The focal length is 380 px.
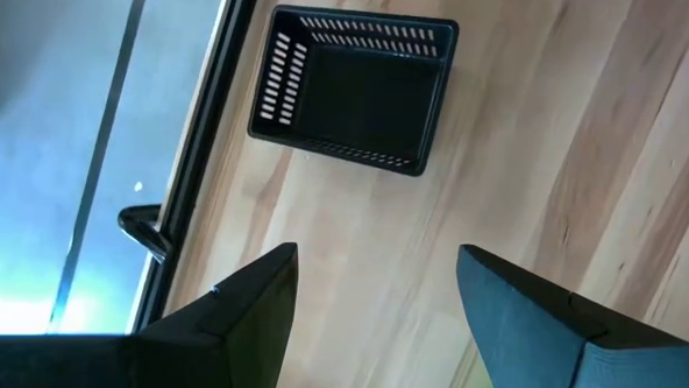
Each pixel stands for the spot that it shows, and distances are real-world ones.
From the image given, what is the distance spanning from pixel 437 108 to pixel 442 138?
0.050 metres

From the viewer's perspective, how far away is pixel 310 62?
0.364m

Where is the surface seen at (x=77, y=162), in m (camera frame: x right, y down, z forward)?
(-1.290, -0.152, 1.825)

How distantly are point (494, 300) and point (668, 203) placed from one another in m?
0.265

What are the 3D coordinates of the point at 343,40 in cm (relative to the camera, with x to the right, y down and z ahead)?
(0.0, -13.7, 33.6)

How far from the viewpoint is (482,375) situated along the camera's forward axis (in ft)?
1.005

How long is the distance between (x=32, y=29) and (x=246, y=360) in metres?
2.612

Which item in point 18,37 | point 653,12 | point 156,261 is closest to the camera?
point 653,12

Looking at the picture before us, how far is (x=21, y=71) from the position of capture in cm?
197.9

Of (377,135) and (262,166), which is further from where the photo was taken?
(262,166)

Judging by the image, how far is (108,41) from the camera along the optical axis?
1.744m

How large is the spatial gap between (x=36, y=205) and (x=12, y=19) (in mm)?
993

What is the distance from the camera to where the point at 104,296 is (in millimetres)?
1750

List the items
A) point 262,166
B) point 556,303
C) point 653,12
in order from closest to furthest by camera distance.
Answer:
1. point 556,303
2. point 653,12
3. point 262,166

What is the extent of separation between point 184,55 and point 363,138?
1497mm

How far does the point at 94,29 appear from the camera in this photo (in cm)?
178.0

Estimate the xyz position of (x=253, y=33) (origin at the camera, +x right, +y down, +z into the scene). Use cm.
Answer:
(-9.5, -16.7, 39.3)

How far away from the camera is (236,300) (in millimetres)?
70

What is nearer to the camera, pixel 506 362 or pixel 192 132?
pixel 506 362

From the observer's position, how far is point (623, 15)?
0.272 m

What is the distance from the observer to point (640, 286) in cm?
26.7

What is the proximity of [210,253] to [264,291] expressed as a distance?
363 millimetres

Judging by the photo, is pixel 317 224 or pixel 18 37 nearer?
pixel 317 224
